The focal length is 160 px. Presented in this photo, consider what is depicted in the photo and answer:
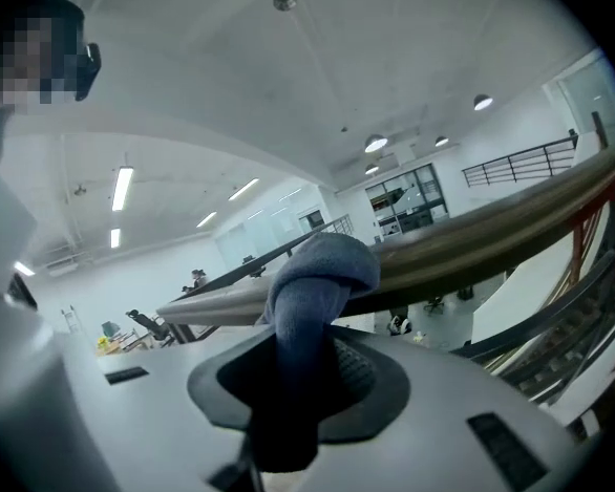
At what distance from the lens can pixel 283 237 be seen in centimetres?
572.5

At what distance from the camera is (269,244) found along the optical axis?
5946 mm

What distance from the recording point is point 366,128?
145.19 inches

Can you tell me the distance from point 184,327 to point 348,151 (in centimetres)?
587.9

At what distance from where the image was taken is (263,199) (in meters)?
5.84

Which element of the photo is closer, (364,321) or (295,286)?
(295,286)

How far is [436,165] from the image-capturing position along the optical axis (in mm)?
5852

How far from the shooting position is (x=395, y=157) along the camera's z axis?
18.422 feet

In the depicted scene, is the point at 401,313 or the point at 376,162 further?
the point at 376,162

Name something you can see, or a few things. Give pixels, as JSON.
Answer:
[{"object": "cloth", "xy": [313, 281]}, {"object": "handrail", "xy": [486, 246]}]

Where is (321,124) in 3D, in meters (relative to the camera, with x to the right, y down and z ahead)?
(0.348, -2.710, 3.023)

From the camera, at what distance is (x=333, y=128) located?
3.30 m

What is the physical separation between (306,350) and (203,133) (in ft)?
5.54

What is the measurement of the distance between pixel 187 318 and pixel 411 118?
6.21m

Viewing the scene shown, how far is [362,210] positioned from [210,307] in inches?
321.04

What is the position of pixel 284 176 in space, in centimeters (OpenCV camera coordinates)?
(-80.8, -254.7, 548.6)

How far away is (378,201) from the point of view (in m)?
7.49

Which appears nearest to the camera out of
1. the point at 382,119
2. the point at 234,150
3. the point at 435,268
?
the point at 435,268
